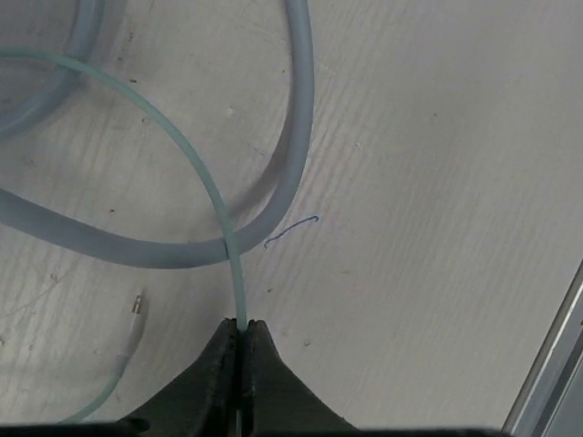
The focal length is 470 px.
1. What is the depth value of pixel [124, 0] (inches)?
~6.2 in
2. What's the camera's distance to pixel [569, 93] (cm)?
~20.4 cm
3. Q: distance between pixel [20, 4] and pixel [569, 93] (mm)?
~213 mm
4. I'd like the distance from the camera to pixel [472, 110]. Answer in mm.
~194 mm
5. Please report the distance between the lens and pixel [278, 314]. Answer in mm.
~185 mm
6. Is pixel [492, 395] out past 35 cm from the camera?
no
